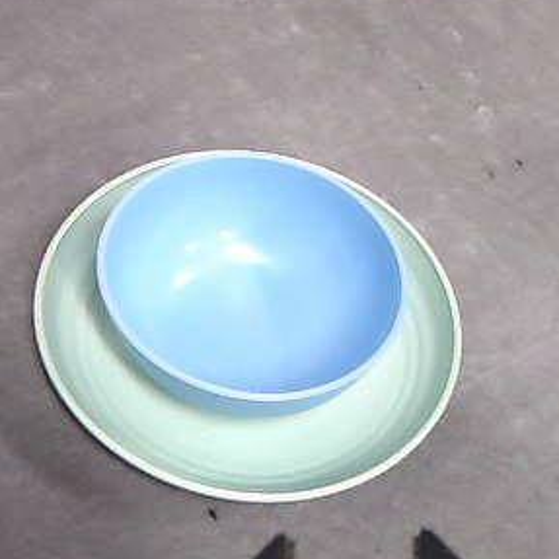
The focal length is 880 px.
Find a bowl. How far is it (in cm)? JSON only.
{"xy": [248, 275], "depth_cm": 44.6}
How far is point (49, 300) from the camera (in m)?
0.40
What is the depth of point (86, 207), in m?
0.43
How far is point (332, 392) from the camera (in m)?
0.39
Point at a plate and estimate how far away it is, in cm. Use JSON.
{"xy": [380, 417], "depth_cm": 41.2}
